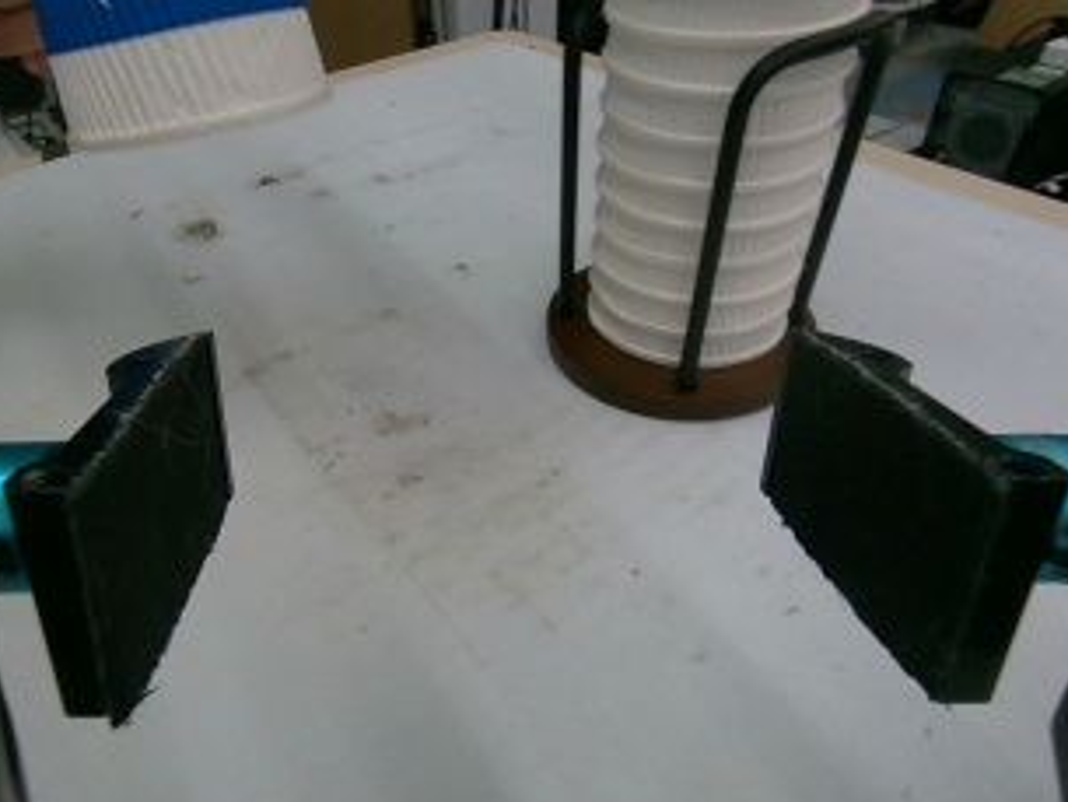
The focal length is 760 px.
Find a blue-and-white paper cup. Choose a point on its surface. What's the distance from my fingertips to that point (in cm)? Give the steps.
Where the fingertips would meet: at (497, 463), depth ≈ 11.2 cm
Blue-and-white paper cup: at (166, 64), depth ≈ 18.3 cm
Ahead = object depth - fingertip depth = 18.3 - 11.2 = 7.1 cm
Right of the fingertips ≈ -7.4 cm
Down from the fingertips ≈ -9.2 cm
Distance = √(ahead² + right² + down²) = √(7.1² + (-7.4)² + (-9.2)²) = 13.8 cm
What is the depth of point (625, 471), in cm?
26.4
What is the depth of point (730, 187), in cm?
22.3
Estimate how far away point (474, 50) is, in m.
0.64
